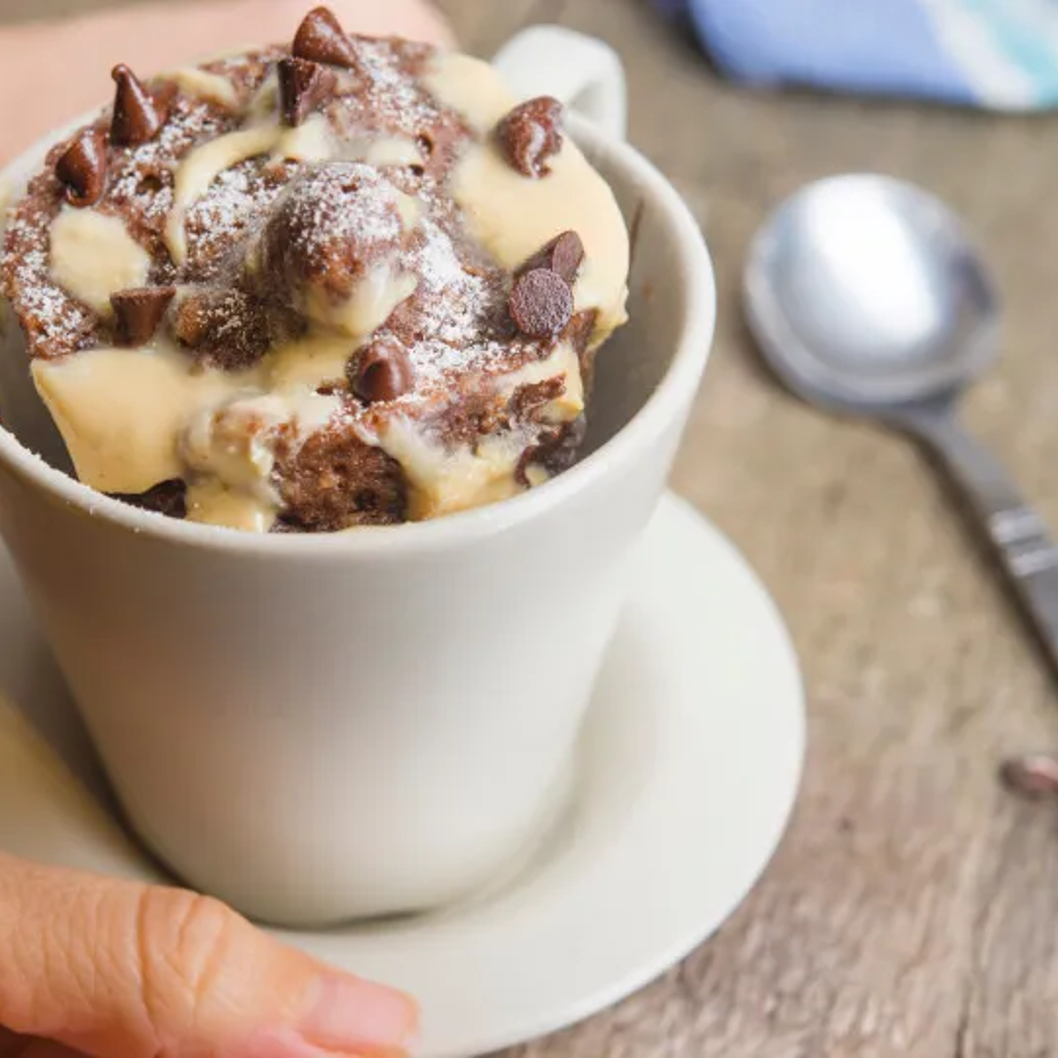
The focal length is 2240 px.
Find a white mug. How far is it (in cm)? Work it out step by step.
Position in the image: (347, 631)
Opposite edges: (128, 804), (708, 271)
Size in the image = sqrt((708 - 128)^2 + (804 - 271)^2) = 788 px
Real size: about 9.4 cm
Depth = focal length * real size / size in the image = 2240 * 9.4 / 788 = 26.7 cm
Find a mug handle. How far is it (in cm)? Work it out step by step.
Position in the image: (567, 73)
Opposite edges: (508, 42), (624, 102)
Size in the image = sqrt((624 - 508)^2 + (102 - 42)^2) = 131 px
Real size: about 1.7 cm
Depth = focal length * real size / size in the image = 2240 * 1.7 / 131 = 29.1 cm
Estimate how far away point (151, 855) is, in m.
0.304
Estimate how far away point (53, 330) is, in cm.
25.8
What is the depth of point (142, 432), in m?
0.251
